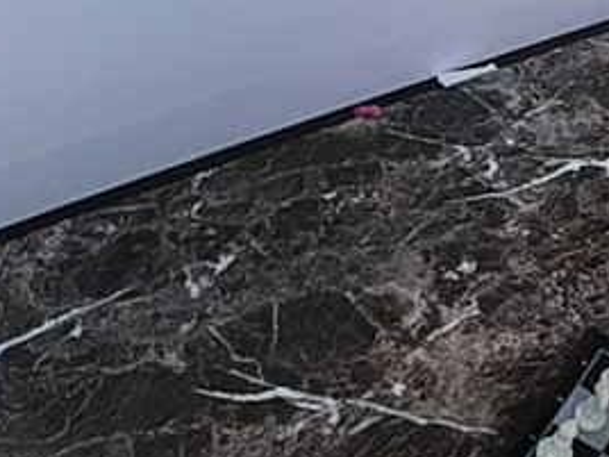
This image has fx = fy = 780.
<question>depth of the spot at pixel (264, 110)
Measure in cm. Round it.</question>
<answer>Around 61cm</answer>
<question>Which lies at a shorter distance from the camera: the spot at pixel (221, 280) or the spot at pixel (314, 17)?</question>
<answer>The spot at pixel (221, 280)</answer>
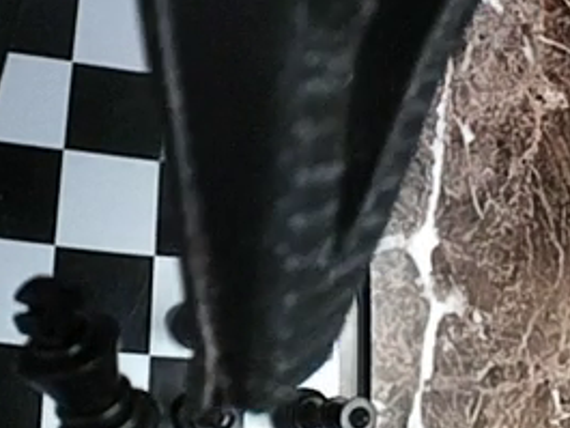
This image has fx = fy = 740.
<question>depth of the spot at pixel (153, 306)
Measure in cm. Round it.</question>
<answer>Around 23cm</answer>
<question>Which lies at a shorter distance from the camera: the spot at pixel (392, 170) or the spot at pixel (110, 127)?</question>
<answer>The spot at pixel (392, 170)</answer>
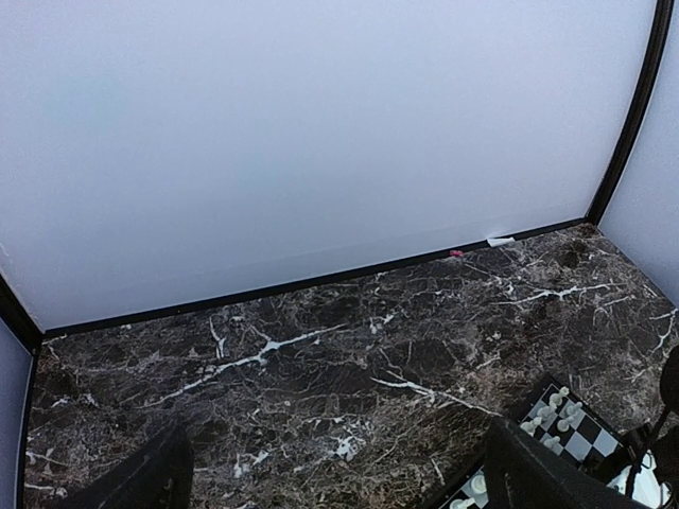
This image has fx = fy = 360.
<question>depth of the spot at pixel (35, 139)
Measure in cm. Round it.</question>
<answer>Around 30cm</answer>
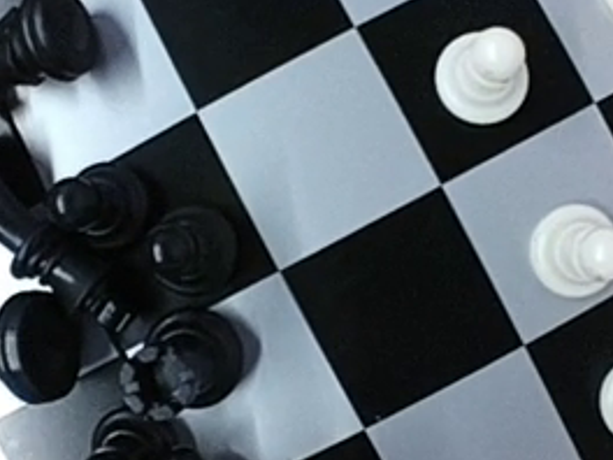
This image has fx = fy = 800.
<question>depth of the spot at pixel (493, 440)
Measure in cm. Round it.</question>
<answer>Around 14cm</answer>
